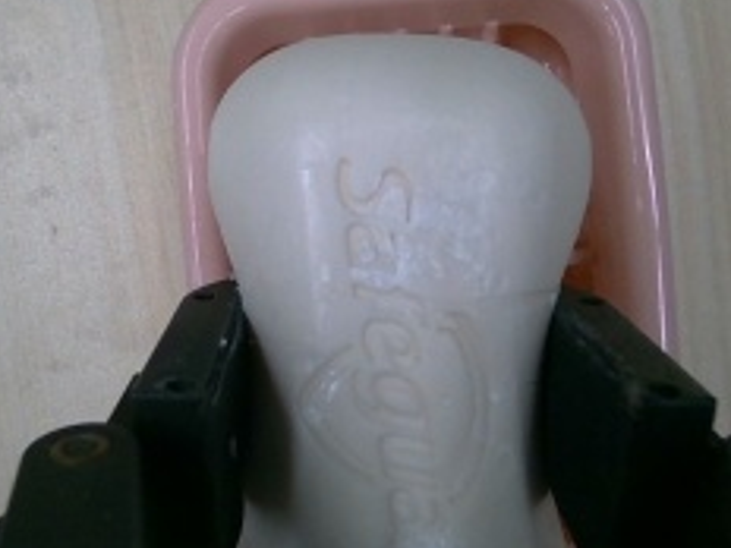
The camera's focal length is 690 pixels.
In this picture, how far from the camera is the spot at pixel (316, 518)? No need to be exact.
Roughly 7 cm
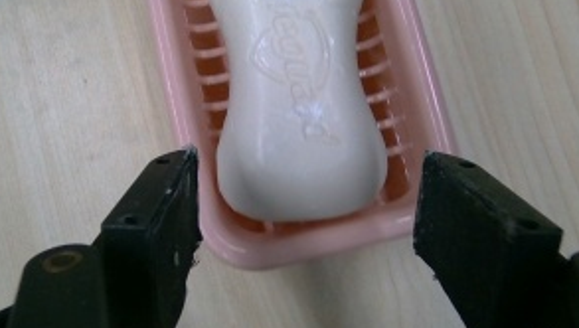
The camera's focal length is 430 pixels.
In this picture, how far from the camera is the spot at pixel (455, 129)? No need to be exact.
Roughly 17 cm
